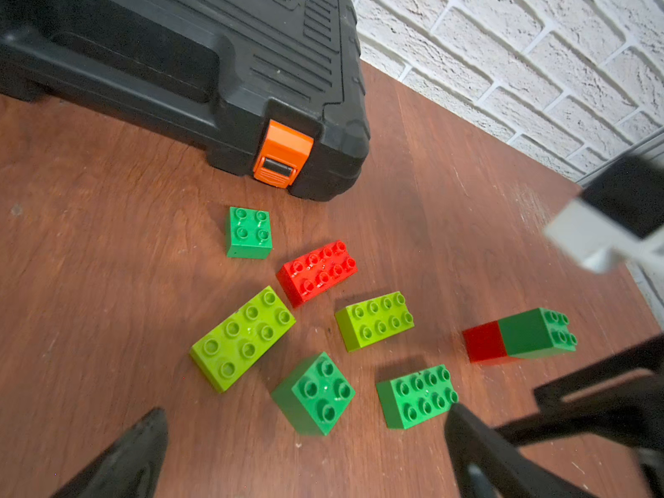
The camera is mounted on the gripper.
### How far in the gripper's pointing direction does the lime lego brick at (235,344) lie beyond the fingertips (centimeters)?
7.3 centimeters.

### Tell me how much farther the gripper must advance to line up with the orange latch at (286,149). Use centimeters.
16.9 centimeters.

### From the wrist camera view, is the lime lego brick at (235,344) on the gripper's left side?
Yes.

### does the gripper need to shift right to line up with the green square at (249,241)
No.

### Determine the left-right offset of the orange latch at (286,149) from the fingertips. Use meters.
0.018 meters left.

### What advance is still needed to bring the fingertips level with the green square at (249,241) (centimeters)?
13.3 centimeters.

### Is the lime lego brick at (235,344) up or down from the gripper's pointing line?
Down.

